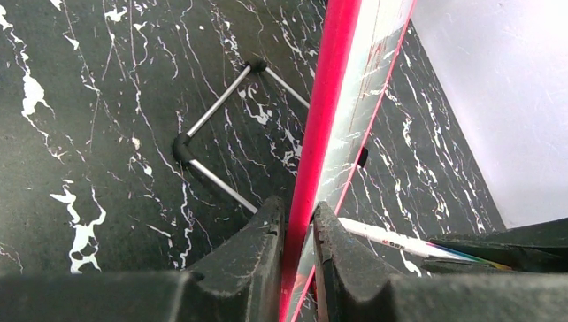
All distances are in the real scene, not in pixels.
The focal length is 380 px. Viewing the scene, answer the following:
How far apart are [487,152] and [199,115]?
63.9 cm

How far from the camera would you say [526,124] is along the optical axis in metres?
0.694

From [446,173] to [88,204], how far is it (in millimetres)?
548

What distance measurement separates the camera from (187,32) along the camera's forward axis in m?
0.354

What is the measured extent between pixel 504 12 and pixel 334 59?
30.59 inches

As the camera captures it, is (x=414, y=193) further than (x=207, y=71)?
Yes

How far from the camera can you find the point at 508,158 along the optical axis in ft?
2.373

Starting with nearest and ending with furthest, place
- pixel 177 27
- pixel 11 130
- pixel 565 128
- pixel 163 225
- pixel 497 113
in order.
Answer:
pixel 11 130
pixel 163 225
pixel 177 27
pixel 565 128
pixel 497 113

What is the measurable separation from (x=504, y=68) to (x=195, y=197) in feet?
2.207

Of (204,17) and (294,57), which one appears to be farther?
(294,57)

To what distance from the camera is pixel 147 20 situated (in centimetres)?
32.8

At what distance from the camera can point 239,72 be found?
38.0cm

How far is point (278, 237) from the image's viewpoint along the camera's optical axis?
0.362 feet

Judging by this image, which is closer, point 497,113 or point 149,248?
point 149,248

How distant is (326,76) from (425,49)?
0.805 m

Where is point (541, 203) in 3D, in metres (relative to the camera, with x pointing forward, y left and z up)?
(0.697, -0.489, -0.082)

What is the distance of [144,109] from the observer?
0.295 m

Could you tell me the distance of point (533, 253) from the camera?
0.213m

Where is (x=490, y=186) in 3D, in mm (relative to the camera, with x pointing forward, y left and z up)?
(750, -419, -51)

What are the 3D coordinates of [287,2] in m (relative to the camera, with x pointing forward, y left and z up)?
(0.488, -0.006, 0.202)

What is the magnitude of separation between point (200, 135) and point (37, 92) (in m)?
0.116

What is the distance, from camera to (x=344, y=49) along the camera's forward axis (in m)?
0.082

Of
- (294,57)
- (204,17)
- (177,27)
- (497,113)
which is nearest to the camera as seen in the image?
(177,27)
